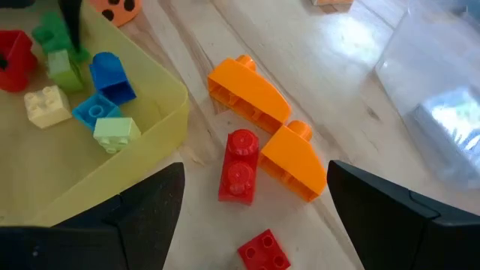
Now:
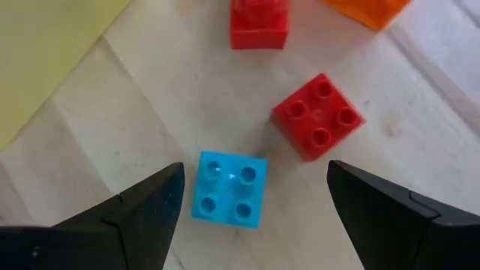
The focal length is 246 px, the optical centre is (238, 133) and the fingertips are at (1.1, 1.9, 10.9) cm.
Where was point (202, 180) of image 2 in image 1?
out of view
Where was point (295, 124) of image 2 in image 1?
[249, 261]
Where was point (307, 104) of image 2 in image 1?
[257, 250]
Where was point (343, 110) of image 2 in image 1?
[276, 257]
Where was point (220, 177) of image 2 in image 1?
out of view
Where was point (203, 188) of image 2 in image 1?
out of view
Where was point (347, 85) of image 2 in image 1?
[286, 235]
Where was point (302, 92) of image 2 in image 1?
[255, 241]
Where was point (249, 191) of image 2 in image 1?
out of view
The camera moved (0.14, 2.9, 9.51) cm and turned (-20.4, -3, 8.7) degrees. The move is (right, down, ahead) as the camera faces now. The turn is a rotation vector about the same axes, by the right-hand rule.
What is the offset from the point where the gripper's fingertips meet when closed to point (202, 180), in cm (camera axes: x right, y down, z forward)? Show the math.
Same point in image 1: out of view, so can't triangulate
Estimated depth ≈ 11.1 cm
Right of the camera = (x - centre x) * depth / focal length = (202 - 238) * 11.1 / 246 = -1.6 cm
Down from the camera = (y - centre y) * depth / focal length = (180 - 133) * 11.1 / 246 = 2.1 cm
Offset = (right, down, depth) - fingertips = (-1.6, 2.1, 11.1) - (1.1, 1.9, 10.9) = (-2.7, 0.2, 0.2) cm
Would the fingertips close on that exact spot? maybe
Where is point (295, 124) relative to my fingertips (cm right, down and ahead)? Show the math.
Same point in image 1: (249, 261)
Lens distortion: small
Corrected for the turn = (249, 261) rotated by (20.4, 3, -8.7) degrees = (271, 161)
Shift in y = 161 - 124 = 37 px
Pixels from centre = 161 - 133 = 28 px
Depth = (focal length * move down - pixels from centre * move ahead) / shift = (246 * 2.9 - 28 * 9.51) / 37 = (713.4 - 266.28) / 37 = 447.12 / 37 = 12.1 cm
Right of the camera = (x - centre x) * depth / focal length = (295 - 238) * 12.1 / 246 = 2.8 cm
Down from the camera = (y - centre y) * depth / focal length = (124 - 133) * 12.1 / 246 = -0.4 cm
Offset = (right, down, depth) - fingertips = (2.8, -0.4, 12.1) - (1.1, 1.9, 10.9) = (1.7, -2.3, 1.2) cm
Would the fingertips close on that exact spot? no
